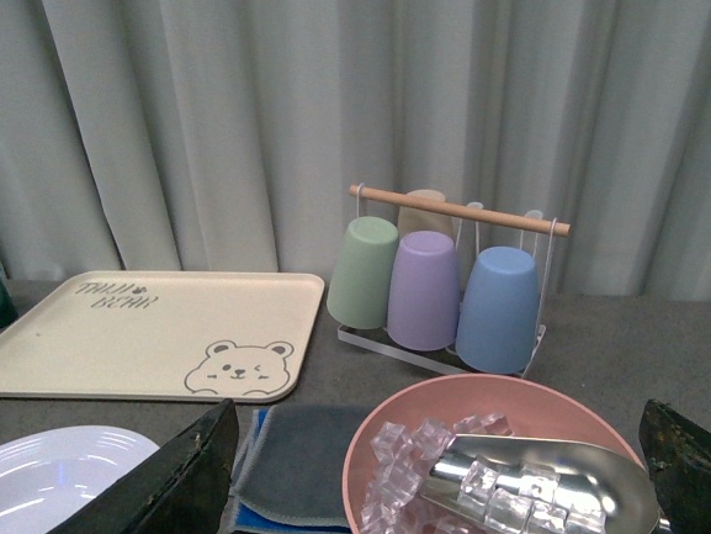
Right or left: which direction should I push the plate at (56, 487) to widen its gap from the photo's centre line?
left
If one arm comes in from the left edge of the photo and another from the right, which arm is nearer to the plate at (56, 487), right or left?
left
